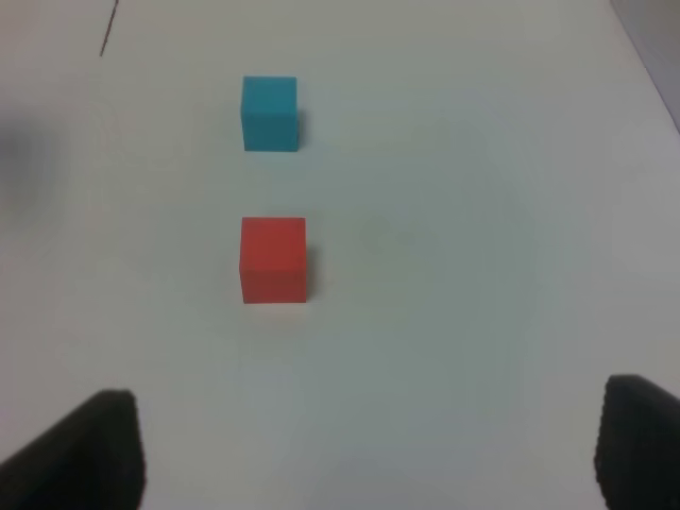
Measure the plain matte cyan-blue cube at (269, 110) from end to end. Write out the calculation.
Real span ≈ 5.5 cm
Edges: (269, 77), (269, 151)
Span in the image = 151 − 77 = 74 px
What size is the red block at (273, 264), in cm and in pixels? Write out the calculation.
Real span ≈ 5.4 cm
Edges: (273, 218), (273, 302)
Span in the image = 302 − 218 = 84 px
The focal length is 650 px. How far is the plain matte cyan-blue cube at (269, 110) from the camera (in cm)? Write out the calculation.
Distance from the camera = focal length × real span / span in the image = 650 × 5.5 / 74 = 48.3 cm
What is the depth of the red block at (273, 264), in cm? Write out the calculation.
Distance from the camera = focal length × real span / span in the image = 650 × 5.4 / 84 = 41.8 cm
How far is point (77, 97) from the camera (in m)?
0.532
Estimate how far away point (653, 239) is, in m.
0.470
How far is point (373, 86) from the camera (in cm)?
56.1
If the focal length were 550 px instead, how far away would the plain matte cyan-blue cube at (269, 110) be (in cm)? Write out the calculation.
Distance from the camera = focal length × real span / span in the image = 550 × 5.5 / 74 = 40.9 cm
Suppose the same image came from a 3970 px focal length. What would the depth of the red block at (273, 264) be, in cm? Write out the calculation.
Distance from the camera = focal length × real span / span in the image = 3970 × 5.4 / 84 = 255.2 cm
